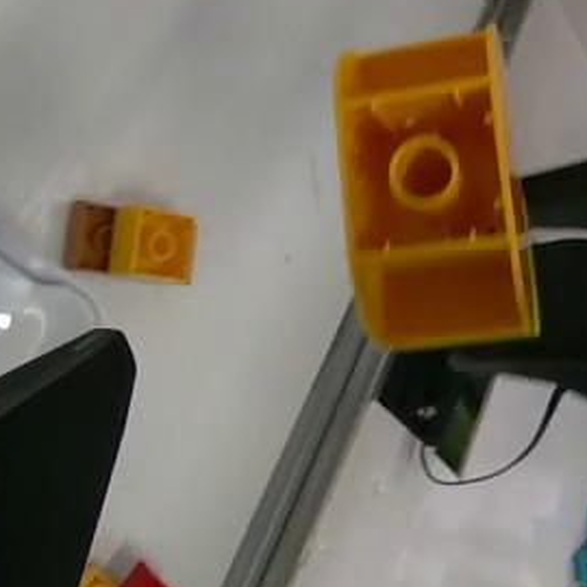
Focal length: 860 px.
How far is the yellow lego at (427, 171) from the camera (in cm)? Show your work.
Physical size ≈ 5.9 cm
Opposite edges: (408, 46), (454, 344)
Size in pixels = √((454 − 408)² + (344 − 46)²) = 302 px
Distance from the camera = focal length × physical size ÷ size in pixels = 860 × 5.9 ÷ 302 = 16.8 cm
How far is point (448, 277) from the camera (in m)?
0.162
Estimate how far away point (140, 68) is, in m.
0.414
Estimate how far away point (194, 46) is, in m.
0.440
